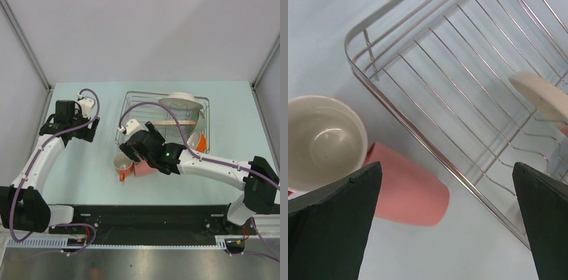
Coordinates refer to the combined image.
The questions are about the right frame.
**Question:** How far away from the viewer does the orange-handled mug at (315, 143) sit (millimeters)?
**Answer:** 271

**Question:** Camera-to-pixel (414, 227) range (millimeters)?
**Answer:** 311

**Question:** How far does the camera sit from the pink tumbler at (408, 189) (millimeters)?
**Answer:** 237

**Question:** Estimate the distance from the camera to pixel (350, 106). Measure in millimeters.
**Answer:** 311

**Question:** Who's closer to the camera, pixel (442, 246) or pixel (526, 83)?
**Answer:** pixel (526, 83)

**Question:** Need depth of pixel (502, 249) from the camera. Measure in millimeters.
**Answer:** 339

**Question:** How far away does pixel (524, 109) sit from the point where this was shot (millimeters)?
**Answer:** 362

